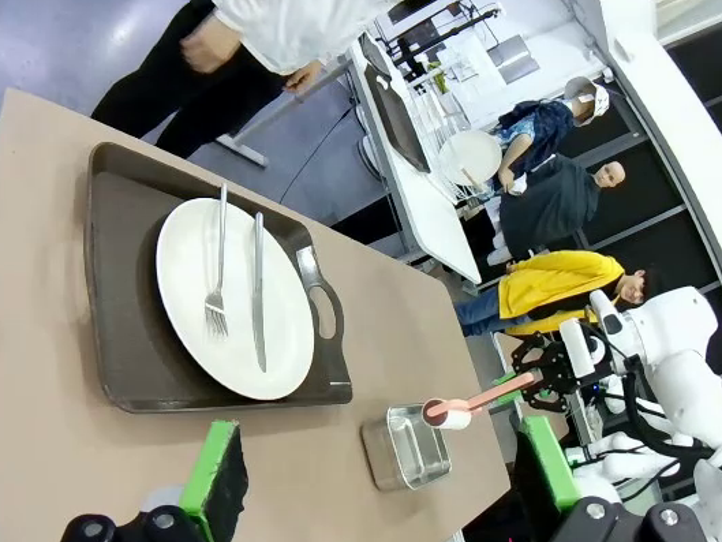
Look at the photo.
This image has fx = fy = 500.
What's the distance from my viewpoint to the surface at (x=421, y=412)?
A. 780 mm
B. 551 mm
A.
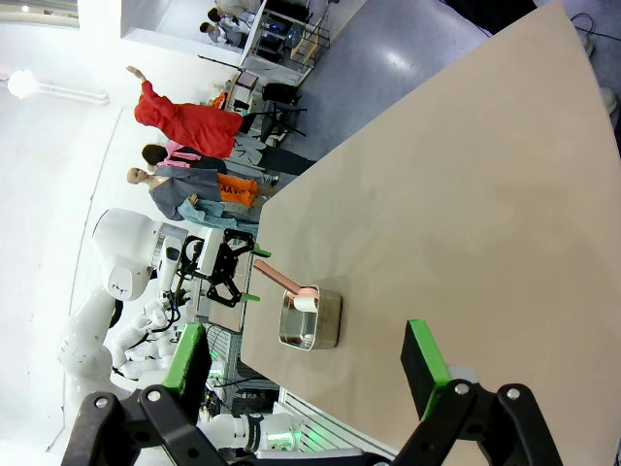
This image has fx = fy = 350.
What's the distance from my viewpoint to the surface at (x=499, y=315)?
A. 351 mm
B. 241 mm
A.
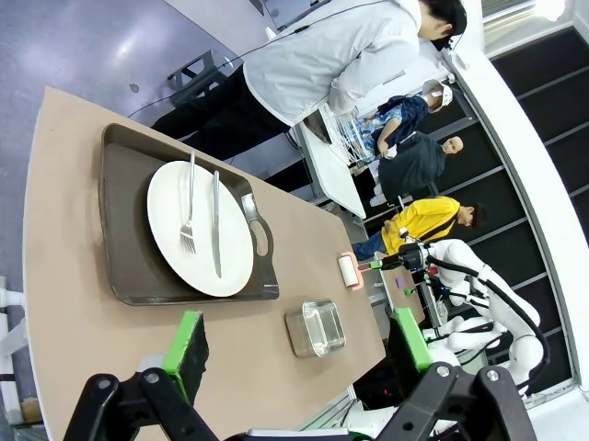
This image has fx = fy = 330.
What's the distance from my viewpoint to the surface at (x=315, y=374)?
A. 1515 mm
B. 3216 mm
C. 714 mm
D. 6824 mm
C.
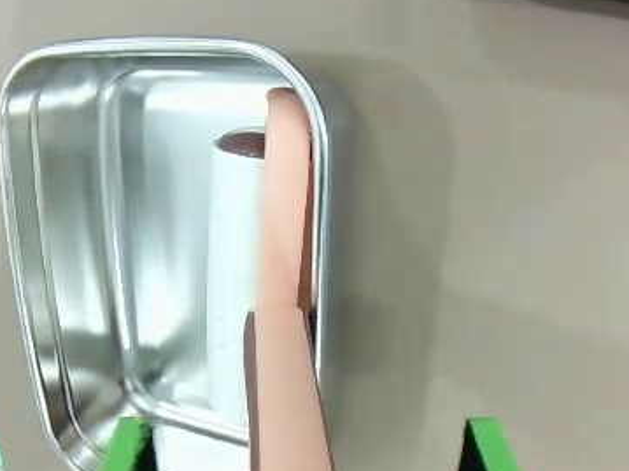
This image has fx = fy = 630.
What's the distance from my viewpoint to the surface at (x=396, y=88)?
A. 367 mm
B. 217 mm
B.
